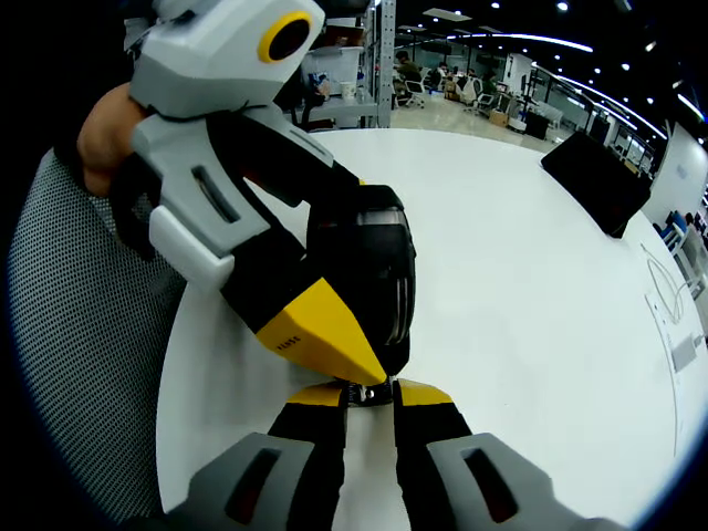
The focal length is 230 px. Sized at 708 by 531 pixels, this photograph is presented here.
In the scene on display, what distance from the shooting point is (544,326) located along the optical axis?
14.1 cm

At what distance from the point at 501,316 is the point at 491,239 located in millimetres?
85

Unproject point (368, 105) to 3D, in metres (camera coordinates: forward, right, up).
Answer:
(0.736, 0.020, 0.635)

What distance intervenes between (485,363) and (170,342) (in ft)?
0.758

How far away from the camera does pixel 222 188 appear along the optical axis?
70 millimetres

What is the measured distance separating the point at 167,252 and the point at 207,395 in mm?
109

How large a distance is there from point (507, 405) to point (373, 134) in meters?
0.434

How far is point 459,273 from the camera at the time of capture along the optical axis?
17.5 centimetres

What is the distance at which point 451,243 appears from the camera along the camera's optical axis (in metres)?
0.196

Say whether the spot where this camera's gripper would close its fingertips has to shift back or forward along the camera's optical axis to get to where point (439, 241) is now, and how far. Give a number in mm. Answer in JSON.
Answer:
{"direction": "forward", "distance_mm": 72}

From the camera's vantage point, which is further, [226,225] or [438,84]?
[438,84]

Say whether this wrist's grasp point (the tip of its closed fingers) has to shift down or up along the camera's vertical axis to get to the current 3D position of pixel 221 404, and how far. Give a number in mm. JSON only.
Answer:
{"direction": "down", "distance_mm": 22}

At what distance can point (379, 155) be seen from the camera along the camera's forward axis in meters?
0.311

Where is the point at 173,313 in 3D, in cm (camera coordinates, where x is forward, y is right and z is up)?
(15.6, -16.9, -3.7)

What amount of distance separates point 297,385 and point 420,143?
39.2 centimetres

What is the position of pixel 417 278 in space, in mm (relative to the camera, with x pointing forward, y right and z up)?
(173, 40, -5)

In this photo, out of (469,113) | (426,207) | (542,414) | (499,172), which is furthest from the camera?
(469,113)

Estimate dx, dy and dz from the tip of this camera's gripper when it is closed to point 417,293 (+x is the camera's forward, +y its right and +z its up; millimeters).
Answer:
(39, 34, 46)

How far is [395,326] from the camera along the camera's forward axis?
0.089 meters

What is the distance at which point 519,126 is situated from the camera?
3.017 metres

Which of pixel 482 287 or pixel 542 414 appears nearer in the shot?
pixel 542 414

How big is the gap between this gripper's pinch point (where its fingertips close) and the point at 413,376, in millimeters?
25

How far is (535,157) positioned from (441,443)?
0.584 m

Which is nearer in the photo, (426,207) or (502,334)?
(502,334)

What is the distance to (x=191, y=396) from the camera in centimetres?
11.0

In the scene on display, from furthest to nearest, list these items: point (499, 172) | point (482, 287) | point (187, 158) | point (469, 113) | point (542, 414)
point (469, 113), point (499, 172), point (482, 287), point (542, 414), point (187, 158)

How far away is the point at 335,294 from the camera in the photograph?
0.264 feet
